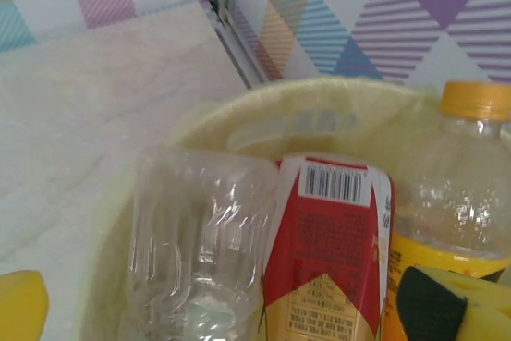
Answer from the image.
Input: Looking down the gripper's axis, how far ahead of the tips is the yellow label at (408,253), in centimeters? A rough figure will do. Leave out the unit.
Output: 7
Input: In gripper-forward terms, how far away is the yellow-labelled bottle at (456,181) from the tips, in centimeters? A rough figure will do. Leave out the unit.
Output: 8
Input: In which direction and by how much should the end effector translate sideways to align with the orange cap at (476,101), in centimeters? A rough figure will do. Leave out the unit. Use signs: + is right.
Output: +12
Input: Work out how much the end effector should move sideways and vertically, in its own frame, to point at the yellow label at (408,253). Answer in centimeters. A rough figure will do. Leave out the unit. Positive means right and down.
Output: +10, +5
